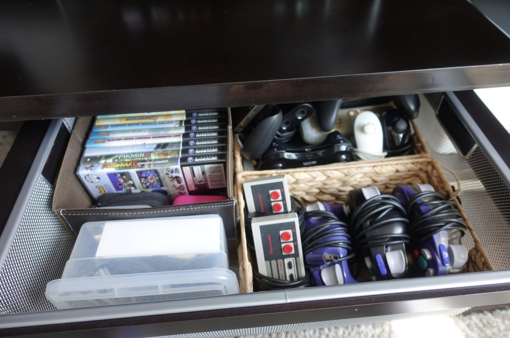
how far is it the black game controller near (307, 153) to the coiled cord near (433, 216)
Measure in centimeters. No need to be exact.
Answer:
Around 21 cm.
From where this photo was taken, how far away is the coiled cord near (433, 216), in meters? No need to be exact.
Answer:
Estimated at 0.57 m.
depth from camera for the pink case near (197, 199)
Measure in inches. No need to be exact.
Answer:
25 in, roughly.
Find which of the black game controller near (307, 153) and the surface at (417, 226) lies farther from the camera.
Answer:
The black game controller near (307, 153) sits farther back.
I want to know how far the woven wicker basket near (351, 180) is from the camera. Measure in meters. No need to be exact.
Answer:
About 0.65 m from the camera.
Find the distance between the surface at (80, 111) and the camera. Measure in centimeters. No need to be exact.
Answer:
50 cm.
